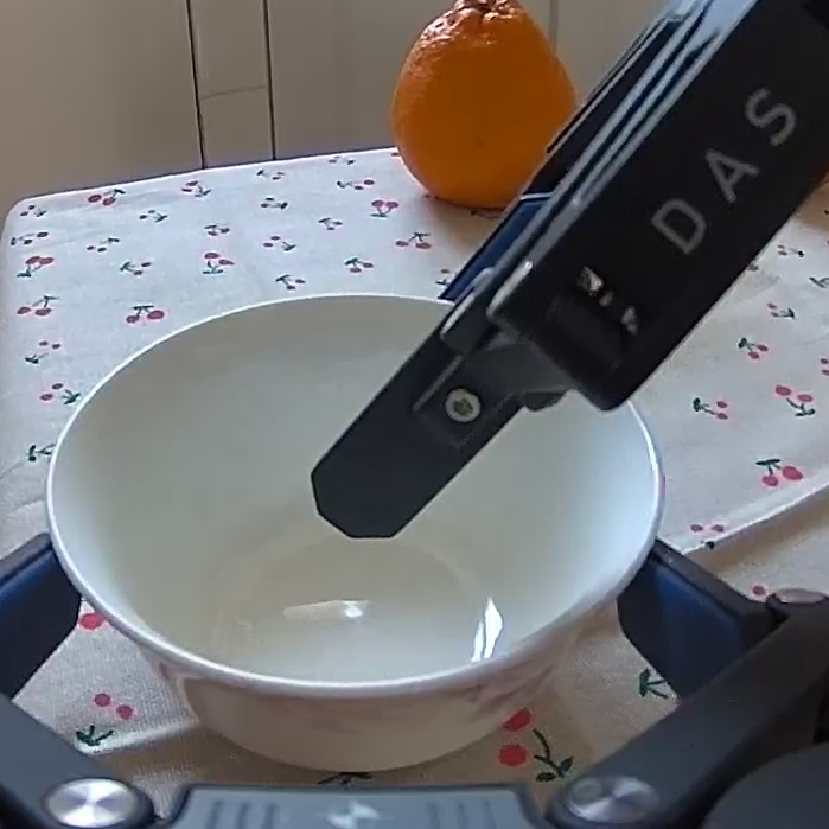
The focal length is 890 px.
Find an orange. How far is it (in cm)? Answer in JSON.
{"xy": [483, 91], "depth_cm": 34.5}
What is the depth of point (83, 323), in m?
0.304
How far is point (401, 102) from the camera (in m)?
0.364
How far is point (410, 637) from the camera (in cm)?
17.1
